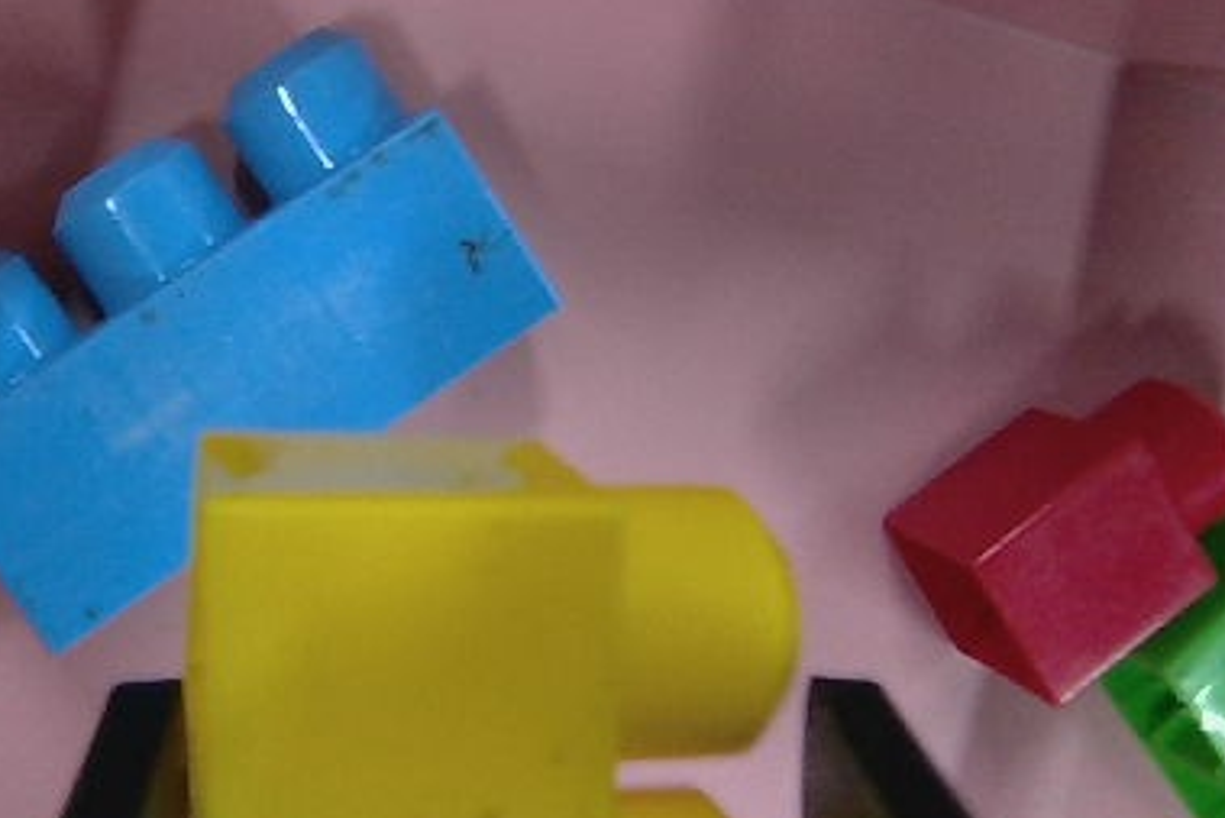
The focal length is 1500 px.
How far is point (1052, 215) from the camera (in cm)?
29.7
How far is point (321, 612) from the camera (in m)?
0.13
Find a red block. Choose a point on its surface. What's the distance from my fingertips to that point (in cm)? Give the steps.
Where the fingertips would meet: at (512, 737), depth ≈ 16.0 cm
Red block: at (1052, 551), depth ≈ 26.6 cm
Ahead = object depth - fingertip depth = 26.6 - 16.0 = 10.6 cm
Right of the fingertips ≈ 10.4 cm
Down from the fingertips ≈ 0.5 cm
Total distance = √(ahead² + right² + down²) = √(10.6² + 10.4² + 0.5²) = 14.9 cm
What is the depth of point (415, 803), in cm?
12.7
